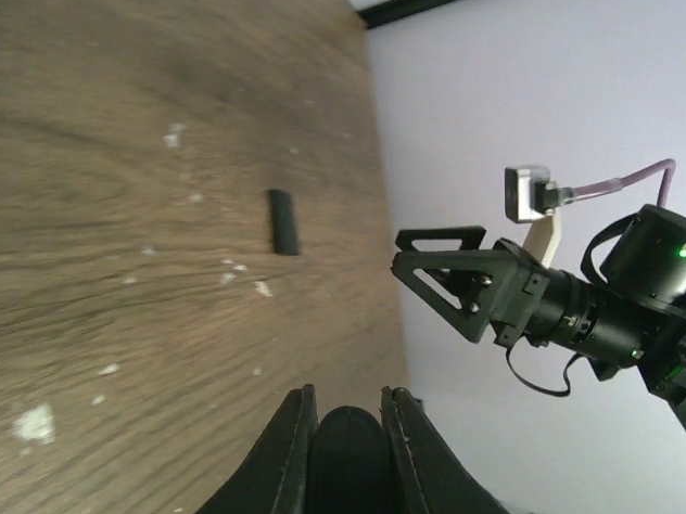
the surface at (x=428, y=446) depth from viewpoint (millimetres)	67
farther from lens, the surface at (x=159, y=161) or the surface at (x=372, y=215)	surface at (x=372, y=215)
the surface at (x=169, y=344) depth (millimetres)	279
